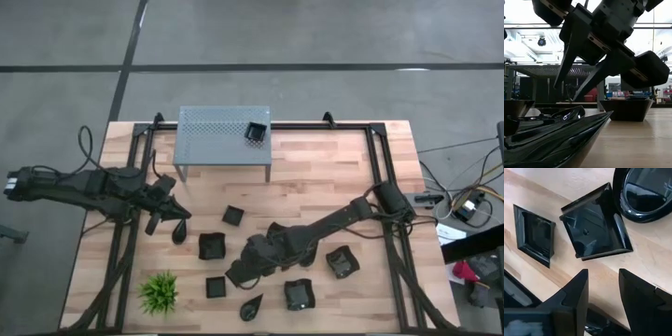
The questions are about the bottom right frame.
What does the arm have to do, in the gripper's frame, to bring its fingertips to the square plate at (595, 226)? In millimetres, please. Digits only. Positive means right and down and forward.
(-8, -28, +42)
